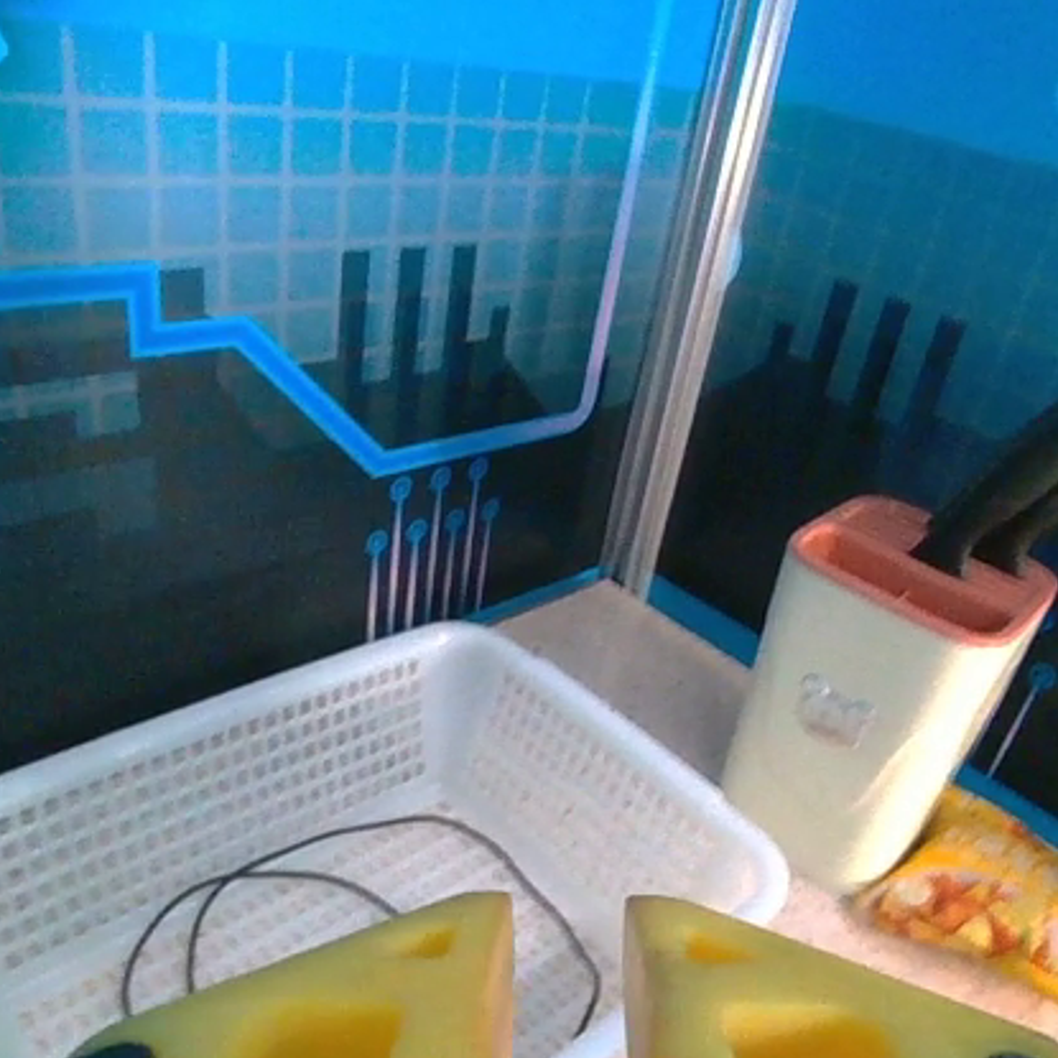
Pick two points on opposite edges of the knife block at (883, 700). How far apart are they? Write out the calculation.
Actual span ≈ 12.9 cm
Opposite edges: (762, 640), (970, 743)
Span in pixels = sqrt((970 - 762)^2 + (743 - 640)^2) = 232 px
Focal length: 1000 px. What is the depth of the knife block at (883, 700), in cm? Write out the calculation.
Depth = focal length * actual span / span in pixels = 1000 * 12.9 / 232 = 55.6 cm
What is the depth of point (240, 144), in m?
0.511
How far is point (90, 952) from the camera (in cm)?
48.4
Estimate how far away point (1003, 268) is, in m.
0.648
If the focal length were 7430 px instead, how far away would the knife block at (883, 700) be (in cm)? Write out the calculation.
Depth = focal length * actual span / span in pixels = 7430 * 12.9 / 232 = 413.1 cm
